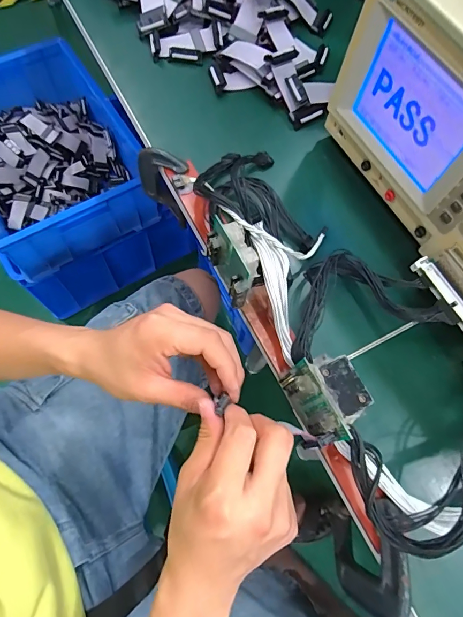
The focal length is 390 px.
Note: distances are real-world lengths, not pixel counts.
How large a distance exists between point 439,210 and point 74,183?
81.7 cm

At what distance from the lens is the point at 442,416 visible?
0.357 meters

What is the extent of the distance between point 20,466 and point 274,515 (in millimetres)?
299

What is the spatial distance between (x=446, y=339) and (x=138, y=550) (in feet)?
1.341

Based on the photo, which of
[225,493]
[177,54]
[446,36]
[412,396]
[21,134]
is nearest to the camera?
[225,493]

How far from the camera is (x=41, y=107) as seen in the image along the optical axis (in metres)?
0.953

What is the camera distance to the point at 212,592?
0.255m

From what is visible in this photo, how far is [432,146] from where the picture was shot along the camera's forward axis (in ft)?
1.114

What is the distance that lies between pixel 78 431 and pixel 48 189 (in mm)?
629

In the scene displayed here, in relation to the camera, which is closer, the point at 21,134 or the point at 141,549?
the point at 141,549

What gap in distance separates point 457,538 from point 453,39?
0.341 meters

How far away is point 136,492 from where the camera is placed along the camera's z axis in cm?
48.4

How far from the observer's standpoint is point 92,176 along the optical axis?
0.935 m

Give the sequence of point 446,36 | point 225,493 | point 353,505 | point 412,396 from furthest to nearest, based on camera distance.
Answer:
point 412,396, point 353,505, point 446,36, point 225,493

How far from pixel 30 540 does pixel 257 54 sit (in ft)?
1.884

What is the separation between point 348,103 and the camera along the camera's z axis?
0.390 metres

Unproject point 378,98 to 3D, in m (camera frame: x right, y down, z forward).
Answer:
(0.137, -0.197, 0.363)

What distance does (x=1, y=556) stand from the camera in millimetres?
297

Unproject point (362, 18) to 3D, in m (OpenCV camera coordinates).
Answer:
(0.113, -0.251, 0.333)

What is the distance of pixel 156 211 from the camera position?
0.898 meters

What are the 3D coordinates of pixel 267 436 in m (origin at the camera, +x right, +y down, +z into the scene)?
(0.024, 0.086, 0.260)

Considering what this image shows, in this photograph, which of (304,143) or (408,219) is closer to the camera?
(408,219)

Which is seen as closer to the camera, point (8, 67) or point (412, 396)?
point (412, 396)
